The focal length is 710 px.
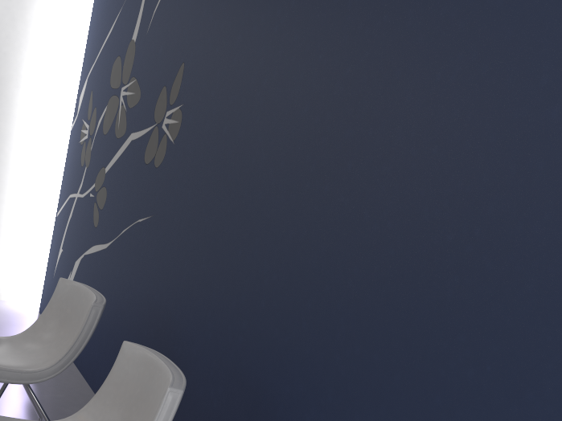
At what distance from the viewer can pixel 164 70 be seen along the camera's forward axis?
159 inches

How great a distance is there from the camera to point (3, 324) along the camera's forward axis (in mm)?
5399

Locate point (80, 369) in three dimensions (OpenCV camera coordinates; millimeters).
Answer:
(-1303, 1033, 4649)

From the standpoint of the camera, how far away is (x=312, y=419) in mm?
2305

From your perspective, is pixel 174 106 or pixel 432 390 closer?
pixel 432 390

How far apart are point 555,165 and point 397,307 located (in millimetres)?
626

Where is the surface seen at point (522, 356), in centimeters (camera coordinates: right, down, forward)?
(55, 33, 162)

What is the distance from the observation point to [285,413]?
8.02 feet

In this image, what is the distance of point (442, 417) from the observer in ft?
5.94

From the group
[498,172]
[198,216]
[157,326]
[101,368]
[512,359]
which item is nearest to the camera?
[512,359]

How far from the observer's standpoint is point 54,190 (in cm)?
616

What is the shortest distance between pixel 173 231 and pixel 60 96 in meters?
3.02

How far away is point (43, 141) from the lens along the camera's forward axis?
6051 millimetres

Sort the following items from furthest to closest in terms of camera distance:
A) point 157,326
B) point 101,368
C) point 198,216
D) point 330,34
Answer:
point 101,368 → point 157,326 → point 198,216 → point 330,34

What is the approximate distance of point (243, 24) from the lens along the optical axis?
3.20m

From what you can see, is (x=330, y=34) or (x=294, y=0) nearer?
(x=330, y=34)

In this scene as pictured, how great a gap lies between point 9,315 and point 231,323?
341 centimetres

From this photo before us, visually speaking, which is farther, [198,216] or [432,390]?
[198,216]

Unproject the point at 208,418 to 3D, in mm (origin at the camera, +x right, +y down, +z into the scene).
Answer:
(-299, 862, 2950)

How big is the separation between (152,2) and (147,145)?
96cm

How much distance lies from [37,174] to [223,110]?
3.35 m

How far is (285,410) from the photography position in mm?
2455

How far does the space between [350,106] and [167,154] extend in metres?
1.66
